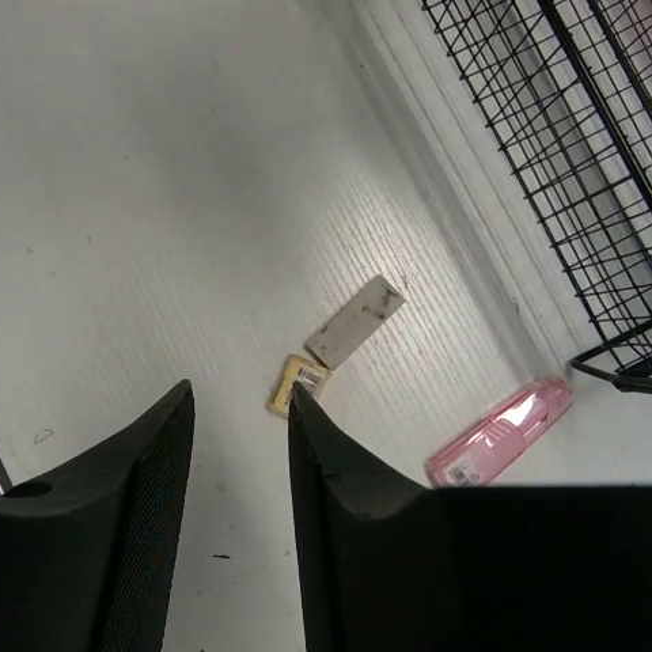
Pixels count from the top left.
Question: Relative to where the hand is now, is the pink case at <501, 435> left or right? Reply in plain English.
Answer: Pretty sure it's right.

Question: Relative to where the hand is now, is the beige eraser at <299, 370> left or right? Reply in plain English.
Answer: Pretty sure it's right.

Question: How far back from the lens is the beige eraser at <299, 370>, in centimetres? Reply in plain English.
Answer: Depth: 28.4 centimetres.

